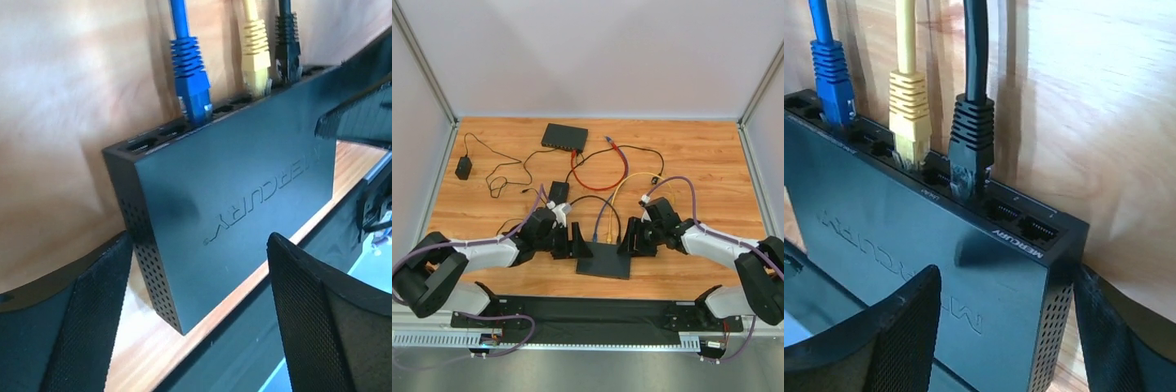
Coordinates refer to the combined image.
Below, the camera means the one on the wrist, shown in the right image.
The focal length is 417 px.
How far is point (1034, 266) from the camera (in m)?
0.124
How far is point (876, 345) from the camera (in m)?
0.080
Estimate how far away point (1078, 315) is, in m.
0.139
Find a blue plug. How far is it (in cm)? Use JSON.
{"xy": [834, 83], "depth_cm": 15.8}
